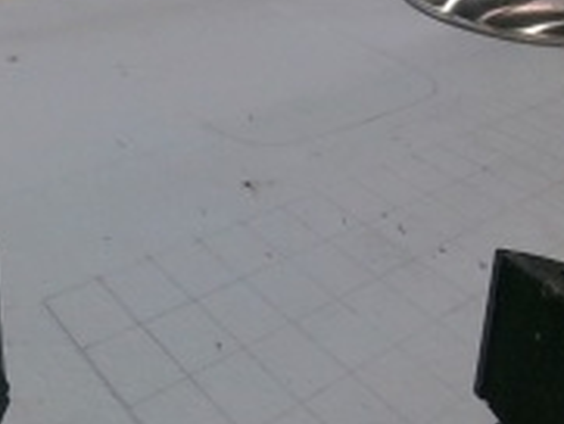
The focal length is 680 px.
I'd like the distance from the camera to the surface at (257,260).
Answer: Approximately 8.8 in.
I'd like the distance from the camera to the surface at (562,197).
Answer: Approximately 11.6 in.
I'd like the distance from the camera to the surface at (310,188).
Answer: Approximately 10.5 in.
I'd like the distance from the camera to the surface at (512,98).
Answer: Approximately 15.0 in.
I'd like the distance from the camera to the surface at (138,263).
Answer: Approximately 8.2 in.
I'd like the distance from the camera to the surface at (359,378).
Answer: Approximately 7.3 in.
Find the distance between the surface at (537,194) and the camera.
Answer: Approximately 11.5 in.
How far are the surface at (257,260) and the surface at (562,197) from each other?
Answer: Approximately 5.6 in.
